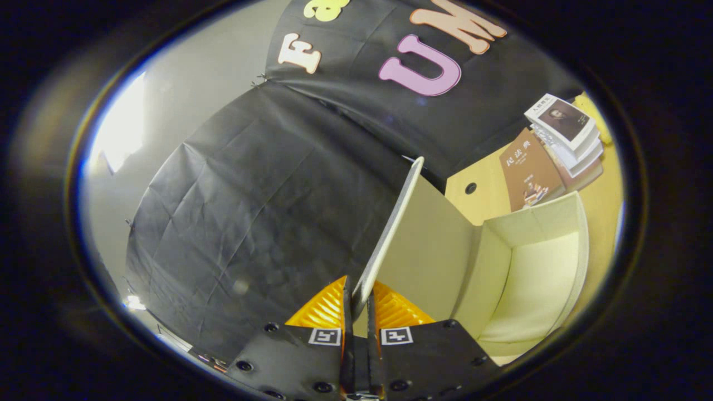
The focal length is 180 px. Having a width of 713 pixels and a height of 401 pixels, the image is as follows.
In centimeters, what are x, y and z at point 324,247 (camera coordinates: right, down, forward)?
(-15.1, 18.7, 72.1)

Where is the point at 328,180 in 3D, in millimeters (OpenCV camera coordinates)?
(-149, -144, 818)

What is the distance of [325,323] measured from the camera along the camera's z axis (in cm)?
7.7

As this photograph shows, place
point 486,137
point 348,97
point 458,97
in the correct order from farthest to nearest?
point 348,97
point 486,137
point 458,97

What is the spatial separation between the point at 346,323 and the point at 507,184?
0.59 m

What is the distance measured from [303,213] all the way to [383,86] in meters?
0.80

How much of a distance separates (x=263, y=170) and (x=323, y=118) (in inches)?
18.48

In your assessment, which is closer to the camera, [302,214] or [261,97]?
[302,214]

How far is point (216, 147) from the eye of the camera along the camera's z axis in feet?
2.30

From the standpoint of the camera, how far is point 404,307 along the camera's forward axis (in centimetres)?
9.2

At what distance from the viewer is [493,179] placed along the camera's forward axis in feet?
1.77

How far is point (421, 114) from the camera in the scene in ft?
2.49

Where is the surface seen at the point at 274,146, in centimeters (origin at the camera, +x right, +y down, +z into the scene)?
(-43.4, -35.3, 79.6)

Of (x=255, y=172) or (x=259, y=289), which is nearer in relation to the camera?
(x=259, y=289)

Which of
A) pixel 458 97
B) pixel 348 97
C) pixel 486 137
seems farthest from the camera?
pixel 348 97

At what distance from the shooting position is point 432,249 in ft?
0.67

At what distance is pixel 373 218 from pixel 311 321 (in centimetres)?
74.4

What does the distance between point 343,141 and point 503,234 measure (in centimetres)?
86.0

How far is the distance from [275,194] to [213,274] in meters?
0.52

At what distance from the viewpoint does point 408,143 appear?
0.95 m

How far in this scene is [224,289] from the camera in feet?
1.77

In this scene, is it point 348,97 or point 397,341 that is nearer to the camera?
point 397,341

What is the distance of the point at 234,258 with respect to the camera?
60.1cm
